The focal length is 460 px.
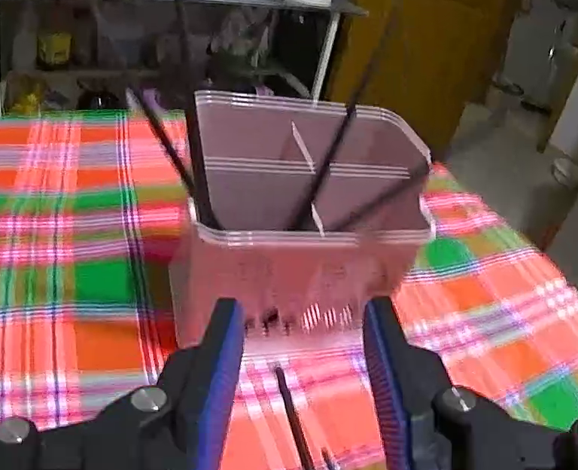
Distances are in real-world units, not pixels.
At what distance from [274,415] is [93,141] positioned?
354mm

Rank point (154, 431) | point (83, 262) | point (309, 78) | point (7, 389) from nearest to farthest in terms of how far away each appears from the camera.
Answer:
1. point (154, 431)
2. point (7, 389)
3. point (83, 262)
4. point (309, 78)

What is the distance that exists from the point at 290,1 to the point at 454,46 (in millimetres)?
903

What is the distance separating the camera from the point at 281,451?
0.25 meters

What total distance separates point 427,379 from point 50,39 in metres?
1.52

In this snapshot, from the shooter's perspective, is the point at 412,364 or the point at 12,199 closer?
the point at 412,364

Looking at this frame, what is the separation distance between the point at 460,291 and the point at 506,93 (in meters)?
3.61

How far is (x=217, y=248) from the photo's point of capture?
231 millimetres

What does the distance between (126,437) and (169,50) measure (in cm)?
158.1

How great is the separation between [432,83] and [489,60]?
5.310 ft

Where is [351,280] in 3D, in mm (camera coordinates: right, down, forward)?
(38, 28, 277)

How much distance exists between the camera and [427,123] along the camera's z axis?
1993 millimetres

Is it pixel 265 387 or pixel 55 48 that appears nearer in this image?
pixel 265 387

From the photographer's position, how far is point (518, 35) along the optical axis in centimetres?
314.4

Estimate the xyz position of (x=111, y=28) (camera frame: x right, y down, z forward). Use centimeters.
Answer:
(-58.4, -65.6, 132.1)

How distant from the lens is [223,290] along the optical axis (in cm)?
25.7

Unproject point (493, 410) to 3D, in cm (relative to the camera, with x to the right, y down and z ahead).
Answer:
(3.6, 3.2, 7.3)

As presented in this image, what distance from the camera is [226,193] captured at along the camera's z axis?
10.25 inches

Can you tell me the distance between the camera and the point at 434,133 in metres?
2.07

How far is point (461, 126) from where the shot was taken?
2.71 metres

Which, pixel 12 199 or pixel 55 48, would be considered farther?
pixel 55 48

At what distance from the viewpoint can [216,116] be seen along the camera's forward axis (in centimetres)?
28.0

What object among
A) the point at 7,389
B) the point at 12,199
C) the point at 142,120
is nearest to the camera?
the point at 7,389
